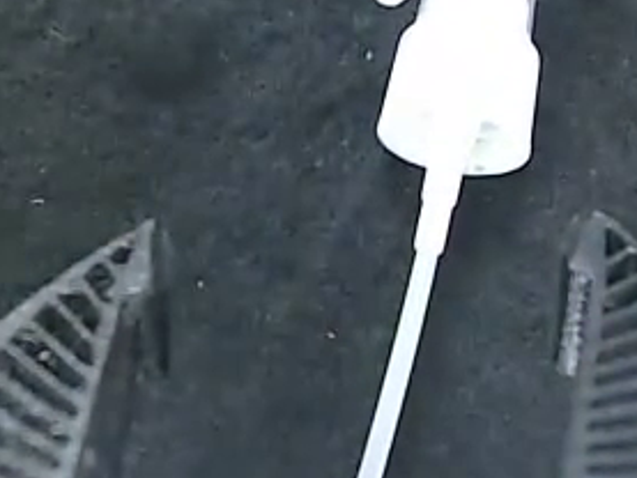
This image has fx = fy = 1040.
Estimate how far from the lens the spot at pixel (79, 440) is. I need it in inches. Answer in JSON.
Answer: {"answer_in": 3.9}
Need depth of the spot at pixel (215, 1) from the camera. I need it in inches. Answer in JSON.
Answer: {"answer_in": 6.8}
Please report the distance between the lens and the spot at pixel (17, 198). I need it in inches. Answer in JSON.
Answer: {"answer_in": 6.4}
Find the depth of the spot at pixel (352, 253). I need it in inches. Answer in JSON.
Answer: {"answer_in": 6.5}
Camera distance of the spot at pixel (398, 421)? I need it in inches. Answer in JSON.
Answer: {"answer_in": 6.3}
